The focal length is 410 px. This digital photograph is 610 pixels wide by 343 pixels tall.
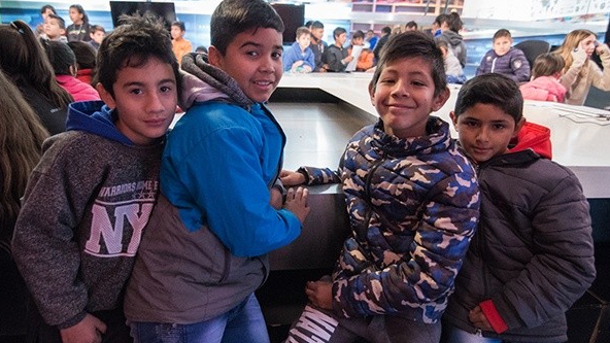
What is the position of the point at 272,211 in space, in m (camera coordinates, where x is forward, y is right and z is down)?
(0.85, -0.07, 0.08)

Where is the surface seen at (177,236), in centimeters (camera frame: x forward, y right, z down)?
(83, -26, 13)

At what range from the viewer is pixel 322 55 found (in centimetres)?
587

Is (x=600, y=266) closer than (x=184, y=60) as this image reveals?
No

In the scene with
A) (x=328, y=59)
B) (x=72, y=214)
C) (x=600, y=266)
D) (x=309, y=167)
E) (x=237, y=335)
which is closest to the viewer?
(x=72, y=214)

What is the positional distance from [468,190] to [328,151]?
2.79ft

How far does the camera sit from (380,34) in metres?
7.43

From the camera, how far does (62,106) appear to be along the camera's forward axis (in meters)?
1.67

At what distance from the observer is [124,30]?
2.73ft

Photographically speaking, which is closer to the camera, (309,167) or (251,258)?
(251,258)

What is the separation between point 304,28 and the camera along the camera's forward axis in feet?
17.4

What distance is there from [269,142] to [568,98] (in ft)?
11.7

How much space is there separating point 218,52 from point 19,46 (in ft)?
3.85

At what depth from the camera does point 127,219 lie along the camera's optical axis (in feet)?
2.78

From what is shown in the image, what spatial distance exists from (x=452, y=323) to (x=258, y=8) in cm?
92

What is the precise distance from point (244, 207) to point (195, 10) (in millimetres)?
7320

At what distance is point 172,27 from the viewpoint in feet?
17.2

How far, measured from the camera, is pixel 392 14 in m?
7.95

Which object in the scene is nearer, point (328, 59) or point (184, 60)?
point (184, 60)

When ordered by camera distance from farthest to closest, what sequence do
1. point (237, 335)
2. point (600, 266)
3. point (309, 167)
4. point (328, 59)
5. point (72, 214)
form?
point (328, 59)
point (600, 266)
point (309, 167)
point (237, 335)
point (72, 214)

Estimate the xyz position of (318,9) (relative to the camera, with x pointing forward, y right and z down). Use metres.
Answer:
(7.67, 0.26, -3.03)

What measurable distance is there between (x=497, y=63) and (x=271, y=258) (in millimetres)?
3938

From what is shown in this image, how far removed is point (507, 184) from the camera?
0.99 meters
